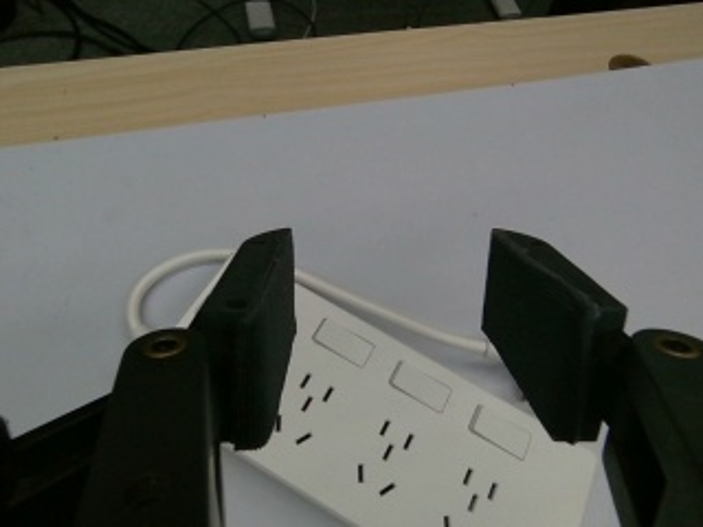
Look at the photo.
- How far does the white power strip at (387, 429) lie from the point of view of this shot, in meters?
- approximately 0.225 meters
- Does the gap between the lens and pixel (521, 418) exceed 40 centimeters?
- no
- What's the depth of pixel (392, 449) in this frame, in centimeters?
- approximately 22.1 centimeters
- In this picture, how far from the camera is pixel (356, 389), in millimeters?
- approximately 232 millimeters
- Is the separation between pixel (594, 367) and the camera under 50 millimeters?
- no
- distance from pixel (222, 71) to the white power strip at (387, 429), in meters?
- approximately 0.303 meters
